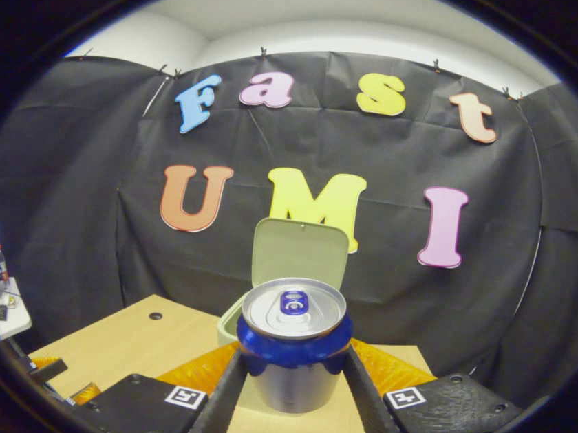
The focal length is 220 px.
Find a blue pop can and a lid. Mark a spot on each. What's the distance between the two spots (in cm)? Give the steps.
Blue pop can: at (294, 322), depth: about 10.3 cm
Lid: at (300, 249), depth: about 43.2 cm
Offset across the image: about 3.5 cm
Depth offset = 43.2 - 10.3 = 32.9 cm
Distance = sqrt(offset across the image^2 + depth offset^2) = sqrt(3.5^2 + 32.9^2) = 33.1 cm
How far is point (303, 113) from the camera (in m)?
0.69
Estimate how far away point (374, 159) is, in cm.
67.1
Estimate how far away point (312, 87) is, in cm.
65.6
